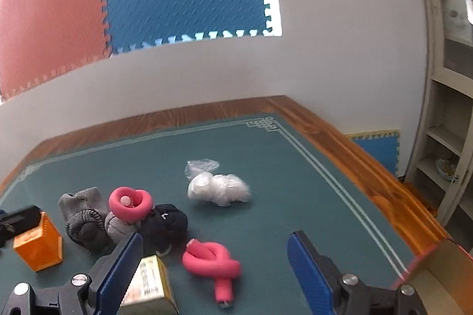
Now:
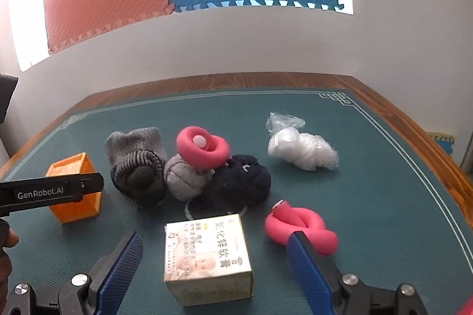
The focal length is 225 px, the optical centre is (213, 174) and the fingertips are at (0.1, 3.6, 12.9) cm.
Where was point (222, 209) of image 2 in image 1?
[151, 250]
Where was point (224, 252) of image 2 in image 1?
[145, 284]
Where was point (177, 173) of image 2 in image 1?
[113, 226]
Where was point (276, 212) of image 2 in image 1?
[189, 249]
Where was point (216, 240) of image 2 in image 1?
[140, 276]
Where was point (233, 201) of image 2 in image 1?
[157, 243]
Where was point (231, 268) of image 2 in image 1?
[151, 295]
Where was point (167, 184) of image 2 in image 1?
[108, 234]
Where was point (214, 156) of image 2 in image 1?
[138, 210]
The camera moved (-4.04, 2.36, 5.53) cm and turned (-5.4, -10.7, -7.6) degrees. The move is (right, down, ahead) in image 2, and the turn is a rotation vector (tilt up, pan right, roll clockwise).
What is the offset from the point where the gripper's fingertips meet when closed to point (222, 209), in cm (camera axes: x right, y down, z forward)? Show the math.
In image 1: (151, 250)
Lens distortion: too large to triangulate
Depth by eye ≈ 18.8 cm
Right of the camera = (x − centre x) × depth / focal length = (222 − 213) × 18.8 / 225 = 0.8 cm
Down from the camera = (y − centre y) × depth / focal length = (209 − 174) × 18.8 / 225 = 2.9 cm
Offset = (right, down, depth) − fingertips = (0.8, 2.9, 18.8) − (0.1, 3.6, 12.9) = (0.7, -0.7, 5.9) cm
Would closing now pinch that exact spot? no
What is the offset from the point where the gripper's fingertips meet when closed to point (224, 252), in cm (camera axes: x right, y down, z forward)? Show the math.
In image 1: (145, 284)
Lens distortion: too large to triangulate
Depth by eye ≈ 12.6 cm
Right of the camera ≈ 0.6 cm
Down from the camera ≈ 4.6 cm
Offset = (right, down, depth) − fingertips = (0.6, 4.6, 12.6) − (0.1, 3.6, 12.9) = (0.5, 1.0, -0.3) cm
Would closing now pinch that exact spot? yes
